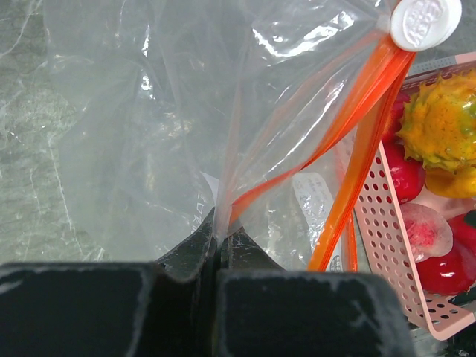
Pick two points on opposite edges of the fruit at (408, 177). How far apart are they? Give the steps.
Physical size ~ 6.4 cm
Edge pixels: (400, 145), (414, 198)
Size in the image = sqrt((414 - 400)**2 + (198 - 145)**2) = 55 px
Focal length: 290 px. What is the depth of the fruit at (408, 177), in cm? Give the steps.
Distance from the camera = focal length * physical size / size in the image = 290 * 6.4 / 55 = 33.7 cm
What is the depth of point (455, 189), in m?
0.37
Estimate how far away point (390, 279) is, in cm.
35.3
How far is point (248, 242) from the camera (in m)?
0.10
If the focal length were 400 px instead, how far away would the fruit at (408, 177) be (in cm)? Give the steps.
Distance from the camera = focal length * physical size / size in the image = 400 * 6.4 / 55 = 46.5 cm
